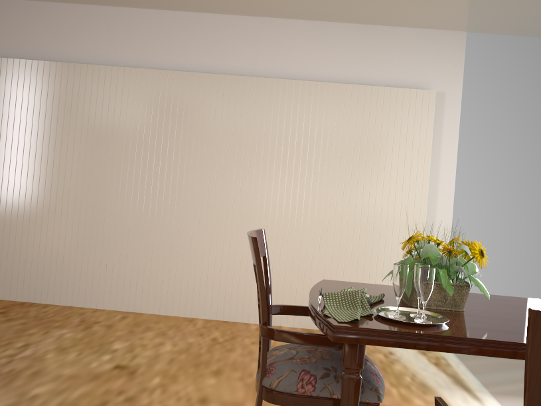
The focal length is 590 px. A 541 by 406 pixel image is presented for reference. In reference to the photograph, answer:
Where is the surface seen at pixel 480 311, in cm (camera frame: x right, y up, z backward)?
(65, -33, -183)

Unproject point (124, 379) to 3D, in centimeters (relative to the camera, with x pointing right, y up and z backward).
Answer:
(-78, -94, -321)

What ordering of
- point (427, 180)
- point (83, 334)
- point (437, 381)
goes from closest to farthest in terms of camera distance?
point (437, 381) < point (83, 334) < point (427, 180)

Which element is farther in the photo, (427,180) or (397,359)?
(427,180)

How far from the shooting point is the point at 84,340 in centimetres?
386

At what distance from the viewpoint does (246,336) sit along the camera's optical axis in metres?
4.28

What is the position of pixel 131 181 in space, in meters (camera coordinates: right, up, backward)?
(-1.11, 0.17, -4.71)

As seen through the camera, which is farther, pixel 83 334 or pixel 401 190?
pixel 401 190

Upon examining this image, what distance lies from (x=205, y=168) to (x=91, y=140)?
37.5 inches

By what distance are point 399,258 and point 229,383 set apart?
75.0 inches

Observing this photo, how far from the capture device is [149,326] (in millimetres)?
4338

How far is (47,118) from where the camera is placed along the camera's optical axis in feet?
15.5

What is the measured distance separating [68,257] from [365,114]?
2.63 m

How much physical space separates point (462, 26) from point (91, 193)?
10.5 ft

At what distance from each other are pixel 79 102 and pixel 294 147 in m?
1.77

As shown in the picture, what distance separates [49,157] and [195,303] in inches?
65.4

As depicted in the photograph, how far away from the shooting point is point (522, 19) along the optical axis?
418cm

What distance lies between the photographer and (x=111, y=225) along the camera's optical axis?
4730mm

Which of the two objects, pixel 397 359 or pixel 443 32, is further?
pixel 443 32

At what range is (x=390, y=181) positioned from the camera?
4.60 metres

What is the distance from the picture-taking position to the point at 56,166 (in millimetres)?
4743

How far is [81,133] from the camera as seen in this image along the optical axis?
4.72 m

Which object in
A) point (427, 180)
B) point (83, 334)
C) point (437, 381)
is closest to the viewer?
point (437, 381)
